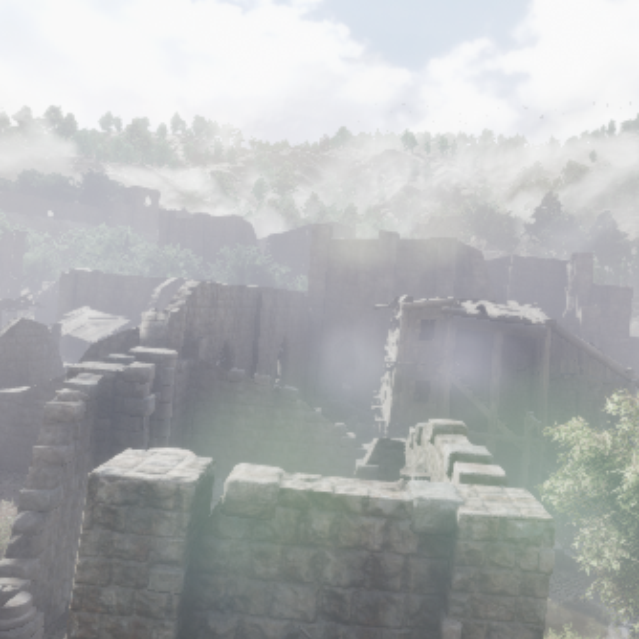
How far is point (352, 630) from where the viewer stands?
8.30m

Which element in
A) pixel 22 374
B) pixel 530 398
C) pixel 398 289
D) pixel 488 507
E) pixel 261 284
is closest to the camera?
pixel 488 507

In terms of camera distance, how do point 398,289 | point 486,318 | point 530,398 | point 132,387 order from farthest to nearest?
point 398,289 > point 530,398 > point 486,318 > point 132,387

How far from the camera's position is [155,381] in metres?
22.7

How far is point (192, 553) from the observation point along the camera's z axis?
842cm

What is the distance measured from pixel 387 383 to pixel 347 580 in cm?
2302

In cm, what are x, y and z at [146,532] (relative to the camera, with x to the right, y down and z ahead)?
(-208, 264, 812)

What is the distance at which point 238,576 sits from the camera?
8.39 m

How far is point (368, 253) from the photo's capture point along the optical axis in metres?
43.9

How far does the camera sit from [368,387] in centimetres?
4359

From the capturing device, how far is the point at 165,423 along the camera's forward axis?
23135mm

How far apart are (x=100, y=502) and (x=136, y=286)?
141 ft

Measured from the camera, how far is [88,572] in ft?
26.8

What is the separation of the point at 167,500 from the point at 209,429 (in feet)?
66.1

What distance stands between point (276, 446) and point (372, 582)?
64.7 ft

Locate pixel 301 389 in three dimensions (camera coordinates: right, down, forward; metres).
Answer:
(-0.97, 4.87, 43.81)

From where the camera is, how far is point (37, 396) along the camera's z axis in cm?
2803

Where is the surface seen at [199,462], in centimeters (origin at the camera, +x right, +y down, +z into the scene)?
(-161, 200, 908)

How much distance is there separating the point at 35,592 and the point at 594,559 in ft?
43.9

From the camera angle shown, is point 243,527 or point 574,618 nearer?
point 243,527

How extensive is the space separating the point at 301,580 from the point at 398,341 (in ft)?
66.1

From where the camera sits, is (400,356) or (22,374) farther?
(22,374)

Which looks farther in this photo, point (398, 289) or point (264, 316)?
point (398, 289)
